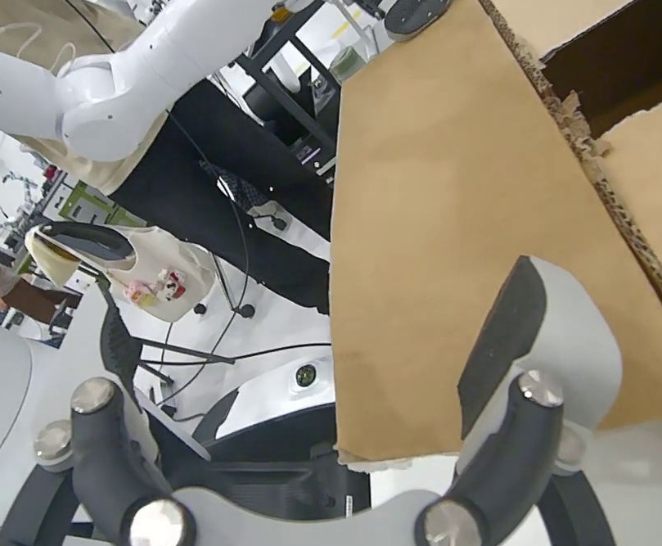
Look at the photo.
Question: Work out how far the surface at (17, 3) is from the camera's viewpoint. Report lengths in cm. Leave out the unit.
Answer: 67.1

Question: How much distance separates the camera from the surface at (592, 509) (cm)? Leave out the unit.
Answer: 7.7

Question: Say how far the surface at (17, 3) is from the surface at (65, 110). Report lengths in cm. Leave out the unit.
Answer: 42.5

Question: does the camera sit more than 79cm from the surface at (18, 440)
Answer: No

